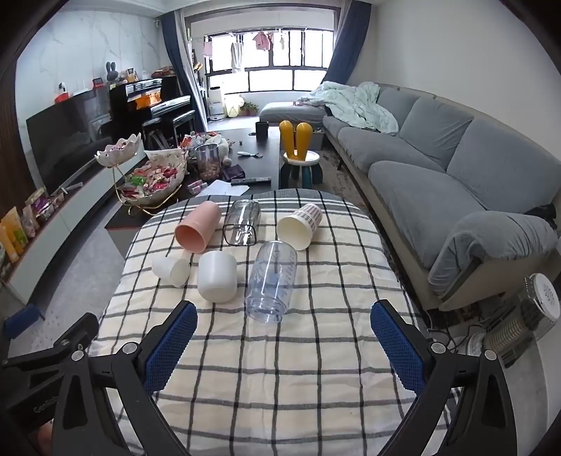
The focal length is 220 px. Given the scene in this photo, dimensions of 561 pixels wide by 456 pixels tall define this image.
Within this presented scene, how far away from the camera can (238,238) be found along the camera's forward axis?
0.459 m

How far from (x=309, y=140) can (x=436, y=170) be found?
2.879ft

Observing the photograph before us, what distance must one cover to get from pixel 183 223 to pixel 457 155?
4.959 feet

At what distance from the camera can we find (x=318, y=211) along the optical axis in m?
0.455

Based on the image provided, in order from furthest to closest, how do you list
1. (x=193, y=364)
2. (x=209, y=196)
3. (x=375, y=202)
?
(x=375, y=202) → (x=209, y=196) → (x=193, y=364)

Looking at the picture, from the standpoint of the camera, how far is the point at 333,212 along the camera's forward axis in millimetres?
526

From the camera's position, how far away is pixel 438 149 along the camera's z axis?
113.4cm

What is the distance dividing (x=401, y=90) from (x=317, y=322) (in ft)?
8.703

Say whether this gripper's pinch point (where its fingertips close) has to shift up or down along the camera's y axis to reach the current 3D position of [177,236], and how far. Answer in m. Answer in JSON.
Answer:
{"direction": "up", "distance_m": 0.046}

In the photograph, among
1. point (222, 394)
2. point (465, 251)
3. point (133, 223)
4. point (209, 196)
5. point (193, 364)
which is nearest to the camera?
point (222, 394)

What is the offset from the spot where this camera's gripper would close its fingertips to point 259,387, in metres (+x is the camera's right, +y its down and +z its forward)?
(-0.034, 0.161, 0.114)

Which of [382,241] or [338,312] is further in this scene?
[382,241]

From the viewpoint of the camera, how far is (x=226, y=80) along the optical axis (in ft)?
11.742

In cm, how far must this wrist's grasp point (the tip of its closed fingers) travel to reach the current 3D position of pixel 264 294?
17.7

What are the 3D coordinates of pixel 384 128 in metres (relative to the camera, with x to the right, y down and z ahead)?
(0.913, -1.020, 1.606)

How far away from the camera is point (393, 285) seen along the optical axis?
1.194 feet

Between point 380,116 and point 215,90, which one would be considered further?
point 215,90

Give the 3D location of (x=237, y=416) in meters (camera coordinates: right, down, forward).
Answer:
(-0.061, 0.229, 0.209)

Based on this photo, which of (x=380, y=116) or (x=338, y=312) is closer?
(x=338, y=312)

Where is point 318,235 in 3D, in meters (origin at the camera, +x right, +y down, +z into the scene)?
(0.076, -0.012, 0.465)

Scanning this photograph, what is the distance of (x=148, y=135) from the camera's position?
1879 millimetres

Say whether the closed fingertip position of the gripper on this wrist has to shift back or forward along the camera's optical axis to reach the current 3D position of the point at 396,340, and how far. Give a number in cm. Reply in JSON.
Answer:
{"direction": "back", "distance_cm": 5.2}

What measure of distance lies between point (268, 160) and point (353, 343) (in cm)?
93.0

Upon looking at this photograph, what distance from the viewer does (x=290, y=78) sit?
12.100 ft

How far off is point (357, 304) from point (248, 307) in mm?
179

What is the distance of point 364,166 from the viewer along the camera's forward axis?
3.786 ft

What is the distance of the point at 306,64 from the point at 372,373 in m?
5.101
